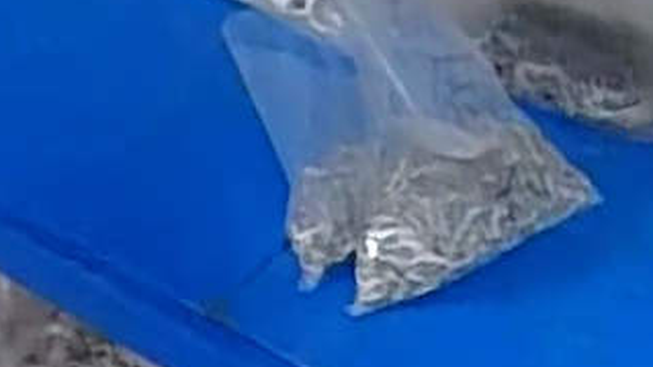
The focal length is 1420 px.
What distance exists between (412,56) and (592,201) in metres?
0.17

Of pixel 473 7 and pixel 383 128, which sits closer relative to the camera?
pixel 383 128

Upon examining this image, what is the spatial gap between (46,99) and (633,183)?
1.610 ft

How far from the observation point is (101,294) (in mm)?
1021

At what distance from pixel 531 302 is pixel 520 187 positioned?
0.262 feet

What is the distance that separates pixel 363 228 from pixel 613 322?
0.18 metres

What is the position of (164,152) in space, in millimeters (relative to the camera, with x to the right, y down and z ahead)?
(-126, -24, 1123)

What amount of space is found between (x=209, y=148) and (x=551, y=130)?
0.26 m

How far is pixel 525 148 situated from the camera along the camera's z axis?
3.265ft

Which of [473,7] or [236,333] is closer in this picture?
[236,333]

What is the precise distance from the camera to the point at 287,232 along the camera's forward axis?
39.67 inches

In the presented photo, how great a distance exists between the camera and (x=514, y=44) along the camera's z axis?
1.12 m

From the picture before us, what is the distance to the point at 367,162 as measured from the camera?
101.0 centimetres

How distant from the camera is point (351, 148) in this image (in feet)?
3.33

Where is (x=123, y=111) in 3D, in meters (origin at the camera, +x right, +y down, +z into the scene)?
(-0.164, -0.058, 1.167)

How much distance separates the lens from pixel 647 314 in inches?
38.22

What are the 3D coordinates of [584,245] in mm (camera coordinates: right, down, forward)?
(182, 43, 995)

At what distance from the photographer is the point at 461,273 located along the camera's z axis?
0.96m

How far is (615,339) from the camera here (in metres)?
0.96

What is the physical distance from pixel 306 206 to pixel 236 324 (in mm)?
101

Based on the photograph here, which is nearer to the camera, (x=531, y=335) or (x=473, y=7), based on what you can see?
(x=531, y=335)
